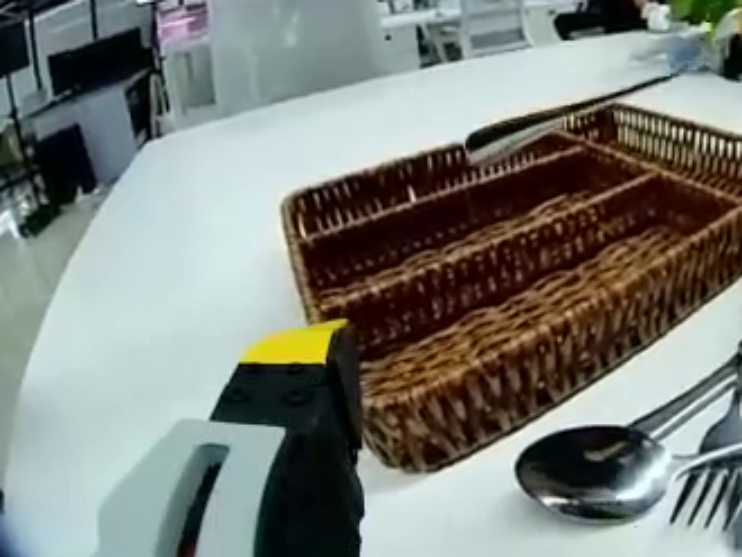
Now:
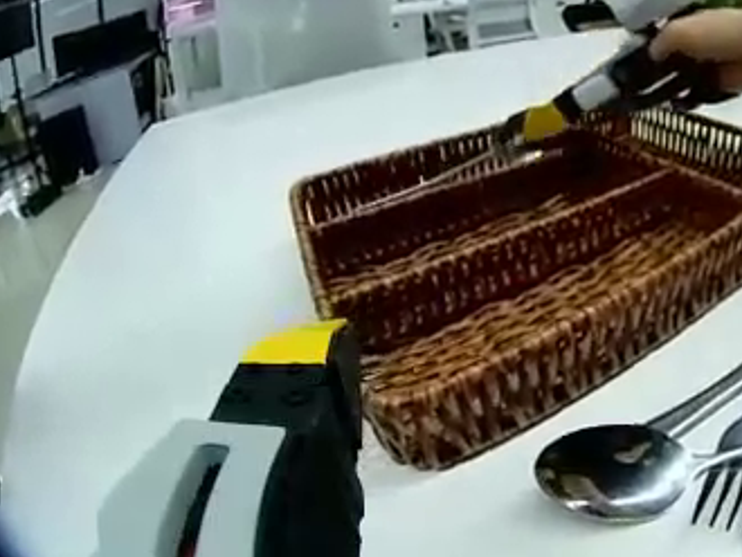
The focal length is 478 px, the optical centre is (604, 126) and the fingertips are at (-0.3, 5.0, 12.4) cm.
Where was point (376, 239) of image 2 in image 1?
[366, 249]
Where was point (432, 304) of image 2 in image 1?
[420, 311]
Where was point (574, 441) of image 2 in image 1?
[555, 443]
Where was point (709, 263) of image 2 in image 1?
[690, 266]
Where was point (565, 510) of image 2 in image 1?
[547, 511]
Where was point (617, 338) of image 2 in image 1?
[598, 341]
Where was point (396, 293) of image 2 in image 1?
[384, 301]
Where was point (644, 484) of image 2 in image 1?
[624, 484]
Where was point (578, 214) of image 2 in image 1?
[561, 220]
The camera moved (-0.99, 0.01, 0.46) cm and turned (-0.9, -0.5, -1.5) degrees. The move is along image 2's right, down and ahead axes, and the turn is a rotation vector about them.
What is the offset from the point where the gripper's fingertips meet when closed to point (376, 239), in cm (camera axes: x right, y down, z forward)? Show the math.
Same point in image 1: (366, 249)
Lens distortion: too large to triangulate
Depth ≈ 28.4 cm
Right of the camera ≈ -15.1 cm
Down from the camera ≈ 7.5 cm
Offset = (right, down, depth) - fingertips = (-15.1, 7.5, 28.4) - (-0.3, 5.0, 12.4) = (-14.8, 2.5, 16.0) cm
Between the fingers? no
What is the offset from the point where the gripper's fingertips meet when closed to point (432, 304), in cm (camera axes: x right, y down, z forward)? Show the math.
Same point in image 1: (420, 311)
Lens distortion: too large to triangulate
Depth ≈ 23.2 cm
Right of the camera ≈ -9.2 cm
Down from the camera ≈ 9.5 cm
Offset = (right, down, depth) - fingertips = (-9.2, 9.5, 23.2) - (-0.3, 5.0, 12.4) = (-8.9, 4.5, 10.8) cm
Between the fingers? no
